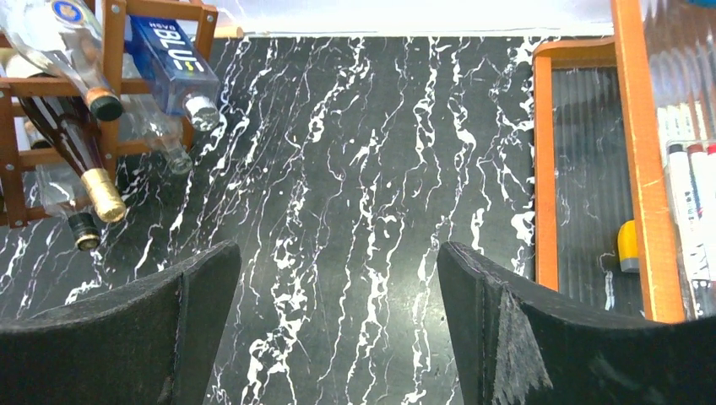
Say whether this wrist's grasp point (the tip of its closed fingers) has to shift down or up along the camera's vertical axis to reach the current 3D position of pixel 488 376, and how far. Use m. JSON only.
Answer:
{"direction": "down", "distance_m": 0.028}

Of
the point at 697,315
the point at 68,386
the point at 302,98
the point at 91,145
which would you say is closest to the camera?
the point at 68,386

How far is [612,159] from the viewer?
0.433 metres

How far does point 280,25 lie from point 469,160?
1.369 ft

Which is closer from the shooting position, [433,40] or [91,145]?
[91,145]

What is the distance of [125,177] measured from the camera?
1.996ft

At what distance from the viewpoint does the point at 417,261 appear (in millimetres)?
449

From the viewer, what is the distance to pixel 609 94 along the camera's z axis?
46.1 centimetres

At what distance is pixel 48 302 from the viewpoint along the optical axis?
55.8 cm

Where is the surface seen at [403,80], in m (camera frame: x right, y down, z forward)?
(0.067, -0.189, 0.549)

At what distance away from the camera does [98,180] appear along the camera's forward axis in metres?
0.426

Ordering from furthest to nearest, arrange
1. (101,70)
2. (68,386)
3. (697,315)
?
(101,70), (697,315), (68,386)

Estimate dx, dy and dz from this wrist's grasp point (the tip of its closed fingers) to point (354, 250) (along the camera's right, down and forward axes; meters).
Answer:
(0.002, 0.039, 0.323)

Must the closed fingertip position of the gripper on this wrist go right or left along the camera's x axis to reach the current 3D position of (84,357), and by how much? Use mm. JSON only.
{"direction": "left", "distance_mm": 40}

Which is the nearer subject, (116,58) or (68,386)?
(68,386)

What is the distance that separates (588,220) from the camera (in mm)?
416

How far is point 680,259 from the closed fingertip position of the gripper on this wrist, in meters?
0.247

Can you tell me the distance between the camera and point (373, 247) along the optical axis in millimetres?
468

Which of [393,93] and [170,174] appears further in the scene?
[170,174]

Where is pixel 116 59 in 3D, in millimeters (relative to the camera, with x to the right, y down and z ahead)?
(-288, -175, 431)

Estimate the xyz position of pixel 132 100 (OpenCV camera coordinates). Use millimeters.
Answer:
(-312, -146, 502)

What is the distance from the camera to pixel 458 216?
0.457m

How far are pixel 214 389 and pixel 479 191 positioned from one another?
41.3cm

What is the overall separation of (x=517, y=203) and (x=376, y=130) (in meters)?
0.215

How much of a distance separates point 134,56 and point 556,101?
553 millimetres

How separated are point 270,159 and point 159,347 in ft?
1.589

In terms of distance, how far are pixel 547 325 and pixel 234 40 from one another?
731 mm
